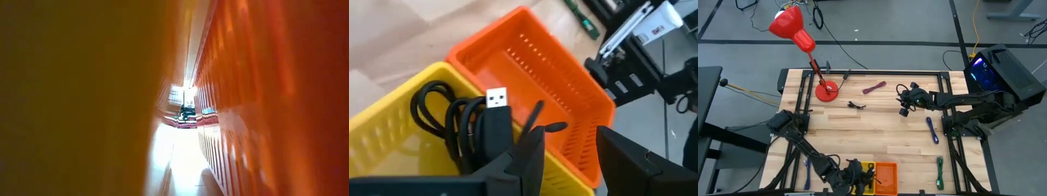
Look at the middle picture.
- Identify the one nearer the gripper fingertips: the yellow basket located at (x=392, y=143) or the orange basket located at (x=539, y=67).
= yellow basket
